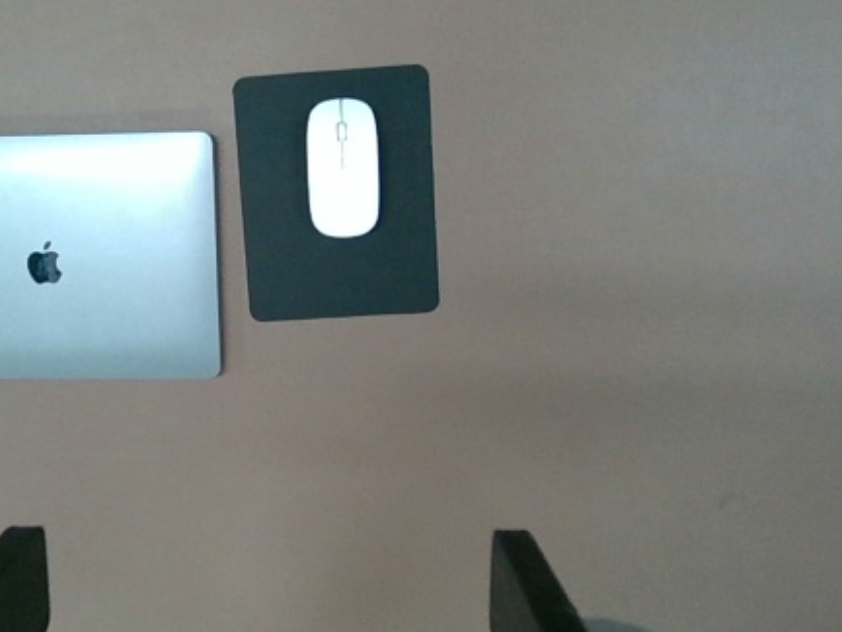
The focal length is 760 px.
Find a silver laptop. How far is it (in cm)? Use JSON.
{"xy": [39, 256], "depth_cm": 65.4}
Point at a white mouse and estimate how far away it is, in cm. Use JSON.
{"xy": [342, 139], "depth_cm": 62.1}
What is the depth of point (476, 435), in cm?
66.8
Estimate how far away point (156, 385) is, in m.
0.674
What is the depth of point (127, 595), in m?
0.702
